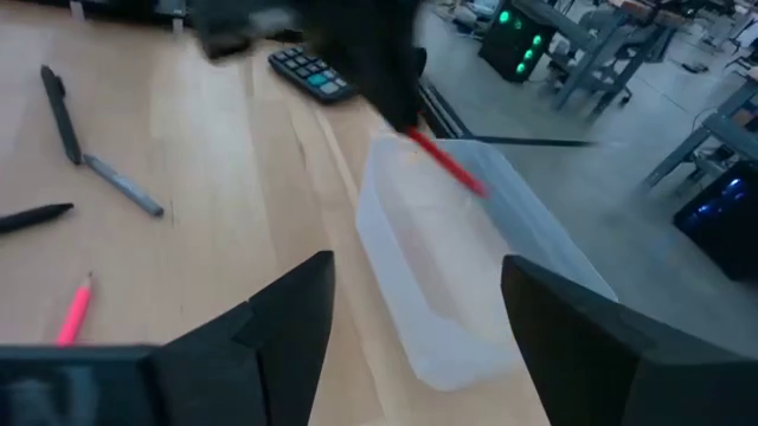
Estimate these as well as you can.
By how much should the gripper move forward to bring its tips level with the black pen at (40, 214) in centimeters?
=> Still 14.7 cm.
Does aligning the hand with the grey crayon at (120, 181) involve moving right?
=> No.
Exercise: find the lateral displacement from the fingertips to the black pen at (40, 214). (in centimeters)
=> 24.2 cm to the left.
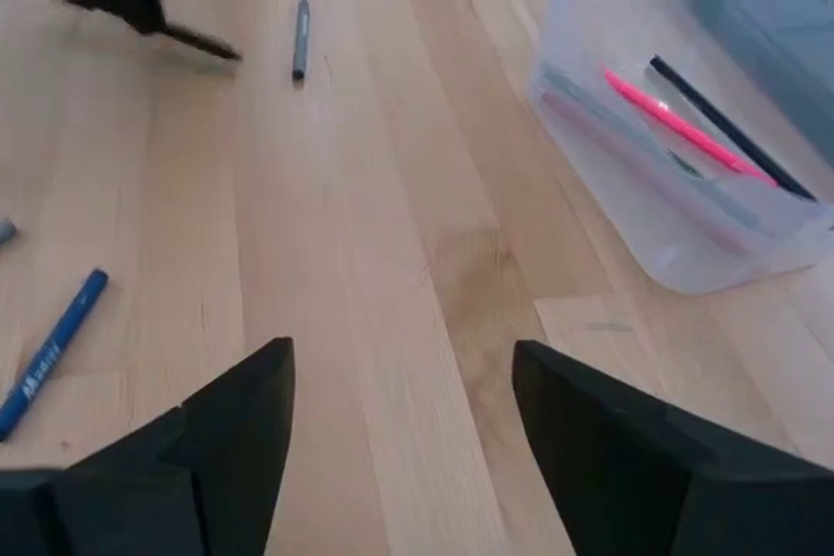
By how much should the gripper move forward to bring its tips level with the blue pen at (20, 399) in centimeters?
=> Still 6.8 cm.
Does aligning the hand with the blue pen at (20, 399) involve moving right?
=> No.
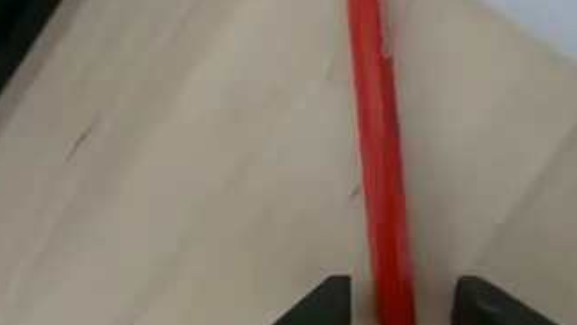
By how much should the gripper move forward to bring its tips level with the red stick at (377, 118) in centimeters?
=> Still 1.0 cm.
